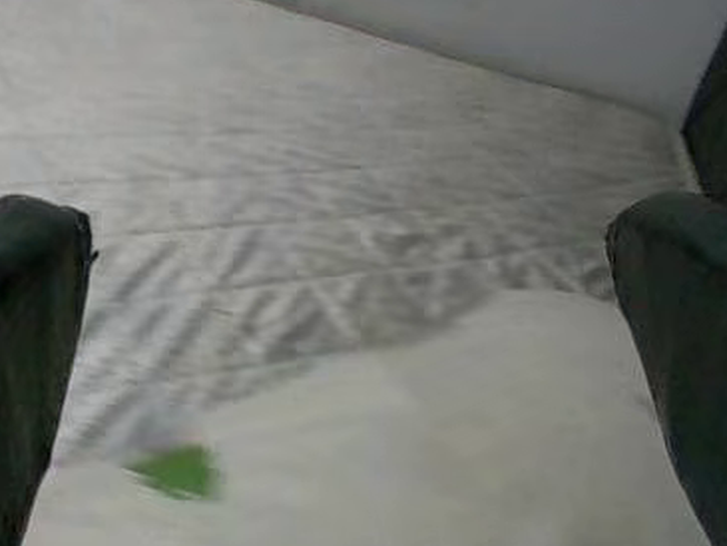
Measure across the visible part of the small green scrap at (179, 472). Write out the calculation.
Physical span ≈ 4.0 cm
Edges: (134, 472), (218, 472)
Span in pixels = 218 - 134 = 84 px
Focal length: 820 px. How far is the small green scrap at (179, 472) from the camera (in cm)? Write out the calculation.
Depth = focal length · physical span / span in pixels = 820 · 4.0 / 84 = 39.0 cm
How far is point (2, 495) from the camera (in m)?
0.075
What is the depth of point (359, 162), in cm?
97.1
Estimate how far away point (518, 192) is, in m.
0.979
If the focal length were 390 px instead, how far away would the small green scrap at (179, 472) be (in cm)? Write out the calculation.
Depth = focal length · physical span / span in pixels = 390 · 4.0 / 84 = 18.6 cm
